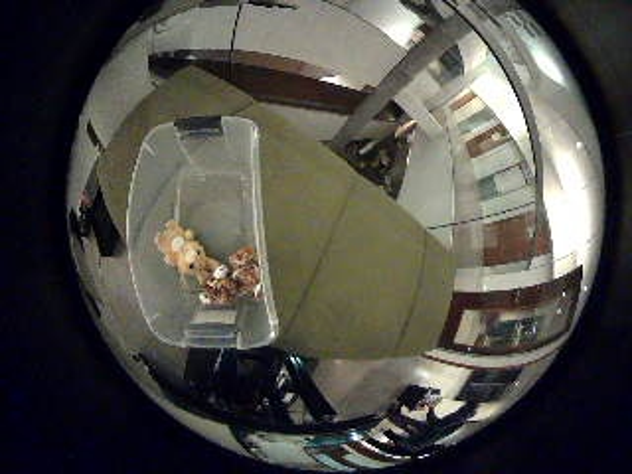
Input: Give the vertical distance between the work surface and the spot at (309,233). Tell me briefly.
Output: It's 0.000 meters up.
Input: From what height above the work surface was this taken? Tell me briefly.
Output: It's 0.467 meters up.
